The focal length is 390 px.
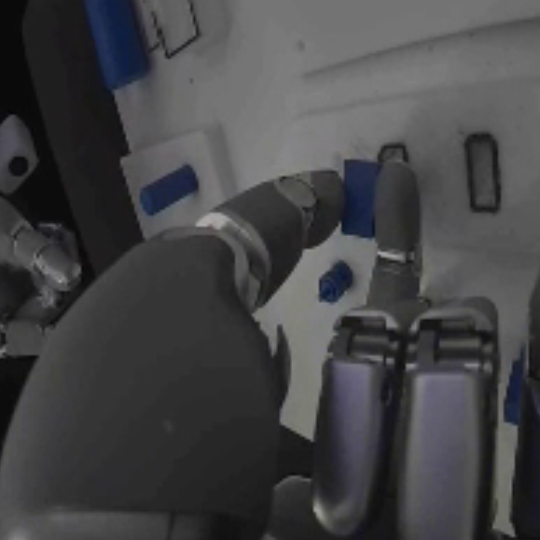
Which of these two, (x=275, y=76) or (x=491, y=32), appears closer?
(x=491, y=32)

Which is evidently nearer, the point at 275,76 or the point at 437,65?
the point at 437,65

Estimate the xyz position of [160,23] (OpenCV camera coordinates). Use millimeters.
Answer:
(-68, -119, 208)

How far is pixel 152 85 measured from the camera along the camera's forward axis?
273mm

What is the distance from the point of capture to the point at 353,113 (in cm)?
15.2

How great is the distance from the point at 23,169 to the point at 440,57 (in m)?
0.314

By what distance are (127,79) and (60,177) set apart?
44.8 centimetres

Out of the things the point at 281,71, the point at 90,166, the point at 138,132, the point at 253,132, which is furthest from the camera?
the point at 90,166

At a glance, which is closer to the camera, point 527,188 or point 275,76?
point 527,188

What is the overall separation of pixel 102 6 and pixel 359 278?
229mm

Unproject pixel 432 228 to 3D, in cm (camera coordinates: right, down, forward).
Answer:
(6.7, -1.4, 14.7)

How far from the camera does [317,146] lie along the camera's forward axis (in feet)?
0.568

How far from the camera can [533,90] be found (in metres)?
0.098

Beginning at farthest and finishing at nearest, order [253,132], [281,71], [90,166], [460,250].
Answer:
[90,166] → [253,132] → [281,71] → [460,250]

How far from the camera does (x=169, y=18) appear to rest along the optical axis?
199 millimetres

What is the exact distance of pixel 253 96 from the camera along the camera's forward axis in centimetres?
20.3

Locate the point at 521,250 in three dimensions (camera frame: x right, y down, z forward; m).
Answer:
(0.093, -0.006, 0.121)

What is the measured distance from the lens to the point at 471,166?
0.408 feet

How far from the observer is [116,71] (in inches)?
9.78

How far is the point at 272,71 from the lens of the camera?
0.609ft

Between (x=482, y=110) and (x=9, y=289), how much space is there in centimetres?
29.8

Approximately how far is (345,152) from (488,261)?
0.239 feet

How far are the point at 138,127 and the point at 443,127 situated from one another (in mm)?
265
